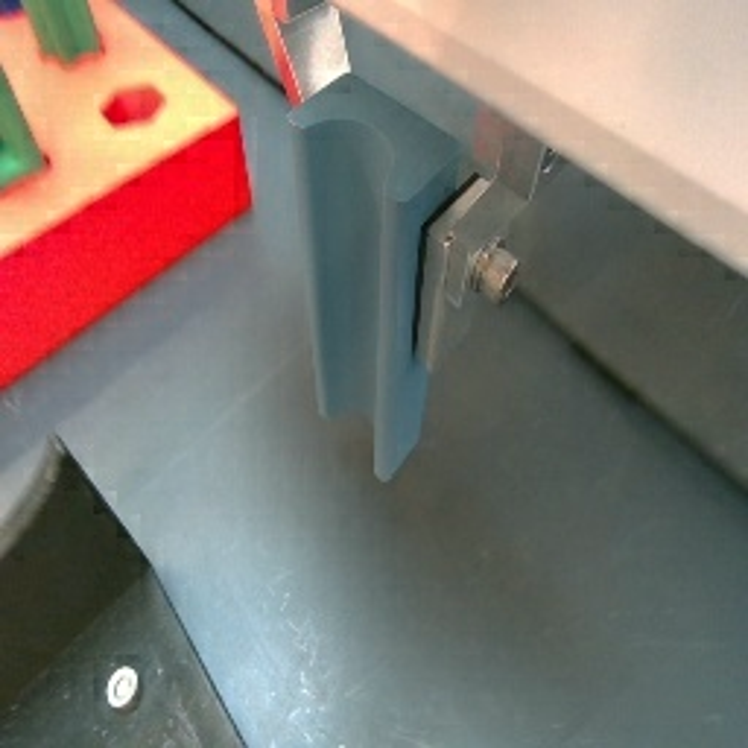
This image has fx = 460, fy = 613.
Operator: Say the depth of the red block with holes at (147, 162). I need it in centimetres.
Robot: ~22.9 centimetres
